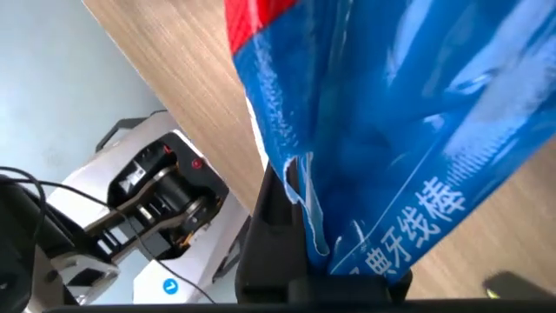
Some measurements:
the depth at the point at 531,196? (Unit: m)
0.315
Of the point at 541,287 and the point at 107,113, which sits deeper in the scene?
point at 107,113
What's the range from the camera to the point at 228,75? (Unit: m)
0.340
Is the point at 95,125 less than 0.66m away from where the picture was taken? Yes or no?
No
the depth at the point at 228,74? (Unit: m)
0.340
